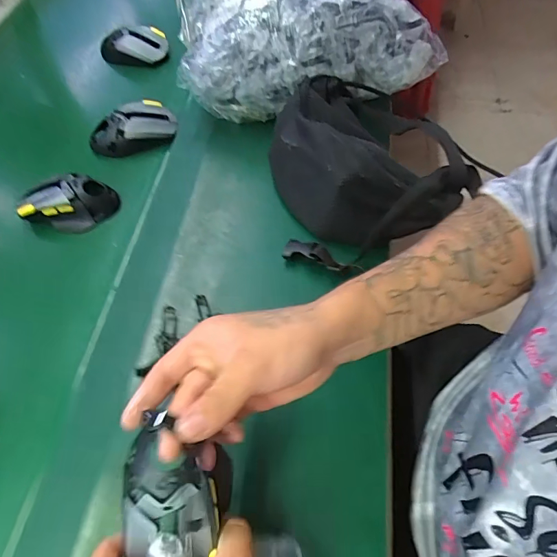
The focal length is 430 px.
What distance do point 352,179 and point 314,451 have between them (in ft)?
0.879

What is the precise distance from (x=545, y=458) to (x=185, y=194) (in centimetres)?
43.9

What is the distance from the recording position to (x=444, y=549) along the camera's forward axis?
37.1 cm

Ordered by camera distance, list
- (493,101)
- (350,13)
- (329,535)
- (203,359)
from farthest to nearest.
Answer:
(493,101)
(350,13)
(329,535)
(203,359)

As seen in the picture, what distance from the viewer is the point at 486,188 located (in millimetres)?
391

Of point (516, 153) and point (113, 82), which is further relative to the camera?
point (516, 153)

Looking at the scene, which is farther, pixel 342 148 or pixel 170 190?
pixel 170 190

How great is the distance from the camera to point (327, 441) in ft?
1.258

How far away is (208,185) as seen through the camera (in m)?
0.542

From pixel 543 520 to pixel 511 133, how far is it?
181.8cm

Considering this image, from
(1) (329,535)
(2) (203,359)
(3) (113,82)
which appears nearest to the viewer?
(2) (203,359)

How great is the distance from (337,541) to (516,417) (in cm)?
17.4

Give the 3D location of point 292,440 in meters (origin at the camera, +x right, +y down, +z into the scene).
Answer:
(0.013, 0.145, 0.383)

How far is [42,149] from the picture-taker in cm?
101.9

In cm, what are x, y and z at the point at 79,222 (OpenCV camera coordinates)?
(-23.7, -6.7, 51.0)

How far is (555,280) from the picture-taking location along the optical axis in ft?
1.034

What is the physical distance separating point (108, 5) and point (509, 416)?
131.5 cm

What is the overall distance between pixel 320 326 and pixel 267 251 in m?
0.213

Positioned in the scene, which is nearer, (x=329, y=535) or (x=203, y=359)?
(x=203, y=359)

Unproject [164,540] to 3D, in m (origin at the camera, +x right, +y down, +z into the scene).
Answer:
(-0.072, 0.166, 0.271)

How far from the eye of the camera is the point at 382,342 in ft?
1.097

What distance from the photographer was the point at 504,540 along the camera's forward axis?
29.9 centimetres

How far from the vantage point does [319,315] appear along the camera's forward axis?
0.300 meters
